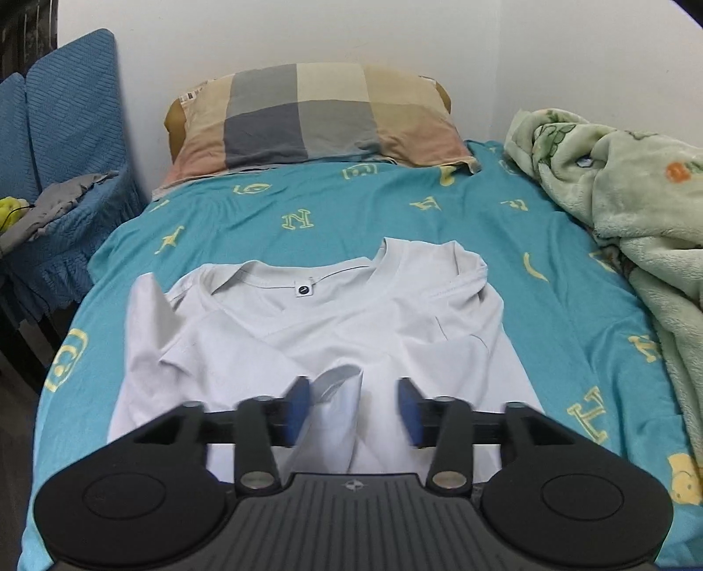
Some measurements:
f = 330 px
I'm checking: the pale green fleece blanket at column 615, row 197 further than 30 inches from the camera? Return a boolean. False
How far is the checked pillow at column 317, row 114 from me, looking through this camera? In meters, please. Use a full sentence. Looking through the camera, the checked pillow at column 317, row 114 is about 0.630 meters away.
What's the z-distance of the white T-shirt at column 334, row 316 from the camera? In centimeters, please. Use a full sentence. The white T-shirt at column 334, row 316 lies at roughly 25.8 centimeters from the camera.
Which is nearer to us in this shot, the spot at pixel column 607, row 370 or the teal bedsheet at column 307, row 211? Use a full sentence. From the camera's viewpoint, the closer of the spot at pixel column 607, row 370 and the teal bedsheet at column 307, row 211 is the spot at pixel column 607, row 370.
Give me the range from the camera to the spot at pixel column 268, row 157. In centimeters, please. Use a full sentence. From the lens, the spot at pixel column 268, row 157 is about 61.7 centimeters away.
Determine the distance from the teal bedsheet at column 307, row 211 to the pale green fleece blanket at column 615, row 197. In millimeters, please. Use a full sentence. Taking depth into account, the teal bedsheet at column 307, row 211 and the pale green fleece blanket at column 615, row 197 are 445 millimeters apart.
